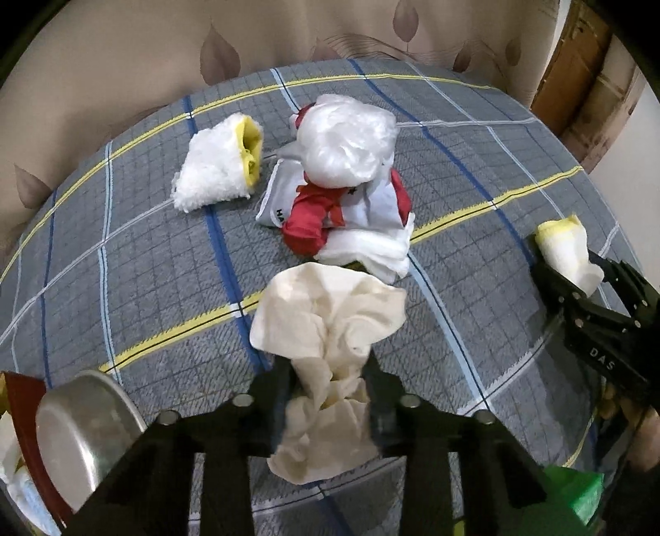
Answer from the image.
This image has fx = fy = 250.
Looking at the cream cloth at [330, 322] and the mitt at [219, 165], the one further back is the mitt.
The cream cloth at [330, 322] and the point at [222, 147] sit about 118 millimetres from each other.
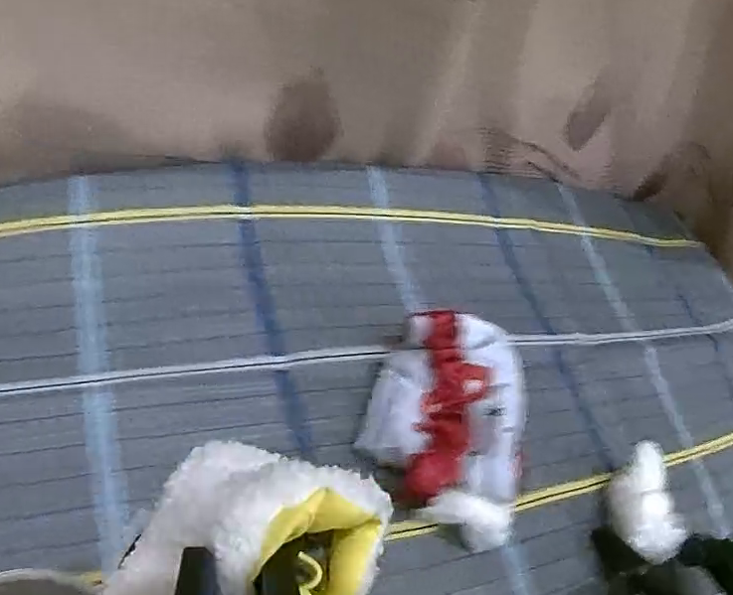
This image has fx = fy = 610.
Looking at the point at [528, 585] and the point at [444, 89], the one further back is the point at [444, 89].
The point at [538, 509] and the point at [646, 543] sit about 73 millimetres from each other.
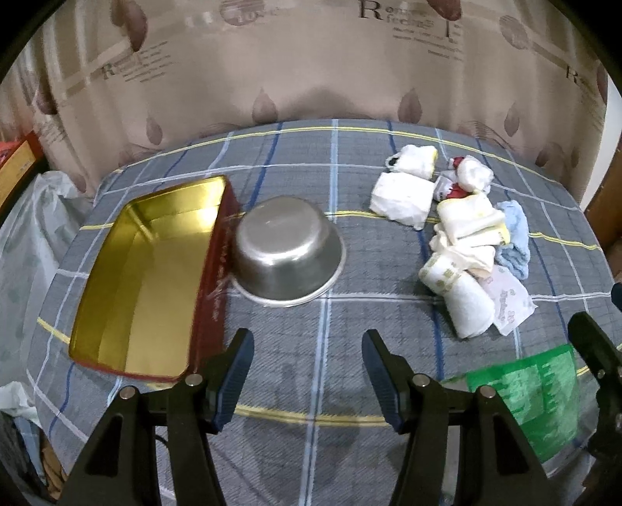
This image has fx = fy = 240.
Looking at the gold-lined rectangular tin at [214, 280] and the point at [210, 90], the one further back is the point at [210, 90].
The point at [318, 227] and the gold-lined rectangular tin at [214, 280] sit about 105 millimetres from each other.
